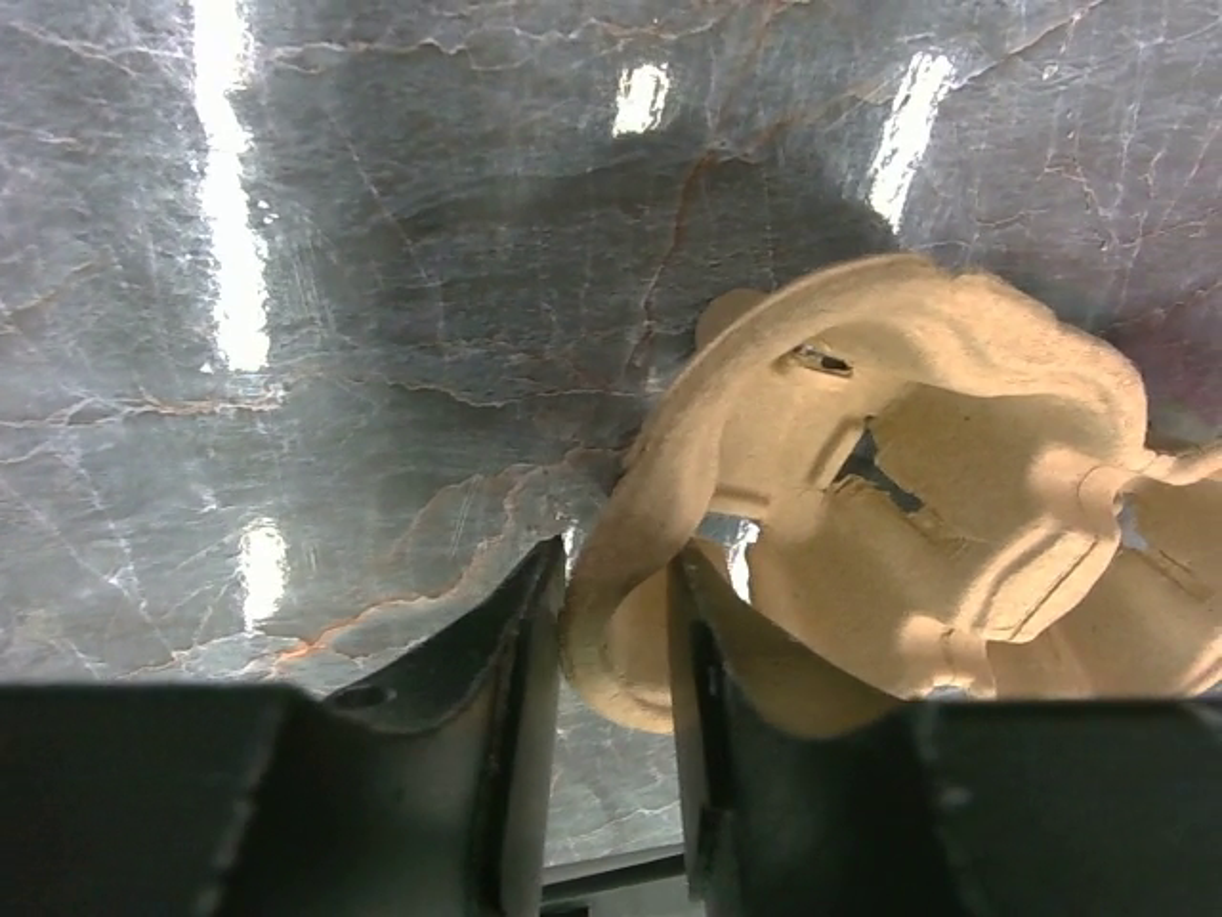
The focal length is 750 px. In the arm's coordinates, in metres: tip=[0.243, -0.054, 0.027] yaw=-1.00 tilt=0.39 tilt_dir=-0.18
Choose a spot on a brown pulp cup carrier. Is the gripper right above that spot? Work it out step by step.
Brown pulp cup carrier: at (1003, 591)
Spot straight below the gripper: (613, 554)
Gap right in the image ≈ 0.076 m
Gap up in the image ≈ -0.008 m
Image right, in the arm's axes = (cos(yaw), sin(yaw)) = (cos(-1.00), sin(-1.00)) = (0.540, -0.841)
Image up, in the arm's axes = (-sin(yaw), cos(yaw)) = (0.841, 0.540)
Move = gap right * image right + gap up * image up = 0.076 * (0.540, -0.841) + (-0.008) * (0.841, 0.540) = (0.034, -0.068) m
Target = tip + move = (0.243, -0.054) + (0.034, -0.068) = (0.277, -0.122) m
Length of the move = sqrt(0.034^2 + (-0.068)^2) = 0.076 m
Lined up (within 0.02 m)? 0.076 >= 0.02, so no
